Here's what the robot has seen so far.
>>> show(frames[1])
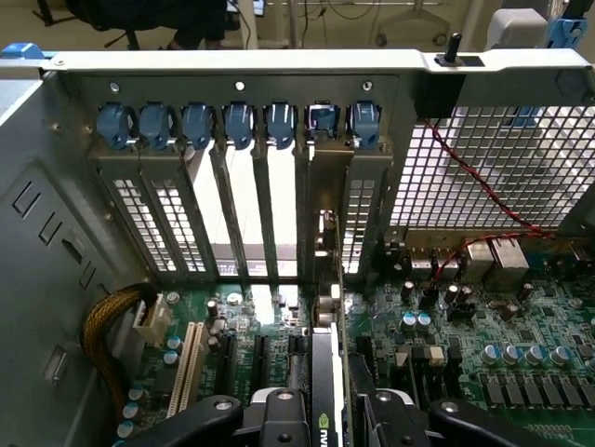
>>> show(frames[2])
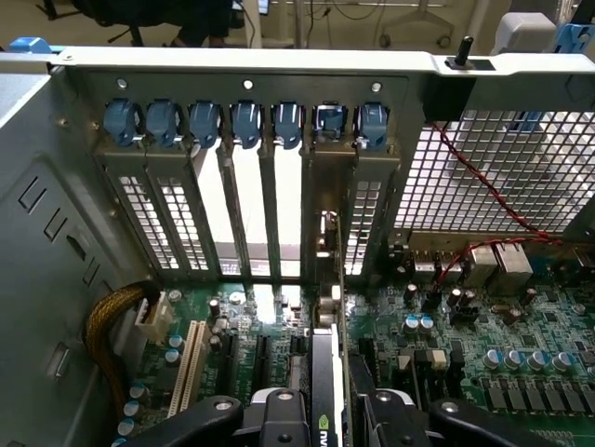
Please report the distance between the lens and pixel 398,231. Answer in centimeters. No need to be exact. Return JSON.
{"value_cm": 24}

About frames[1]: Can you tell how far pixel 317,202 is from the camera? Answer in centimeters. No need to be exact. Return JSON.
{"value_cm": 20}

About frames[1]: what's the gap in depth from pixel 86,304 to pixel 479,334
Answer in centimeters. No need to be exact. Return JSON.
{"value_cm": 5}

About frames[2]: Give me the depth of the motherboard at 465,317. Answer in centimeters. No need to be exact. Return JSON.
{"value_cm": 23}

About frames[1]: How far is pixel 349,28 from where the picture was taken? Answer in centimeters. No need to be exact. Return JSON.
{"value_cm": 257}

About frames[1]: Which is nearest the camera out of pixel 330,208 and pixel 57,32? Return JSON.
{"value": "pixel 330,208"}

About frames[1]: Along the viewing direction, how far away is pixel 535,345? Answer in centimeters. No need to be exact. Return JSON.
{"value_cm": 22}

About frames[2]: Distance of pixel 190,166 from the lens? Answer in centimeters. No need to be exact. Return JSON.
{"value_cm": 18}

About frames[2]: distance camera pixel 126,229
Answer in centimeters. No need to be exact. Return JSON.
{"value_cm": 22}

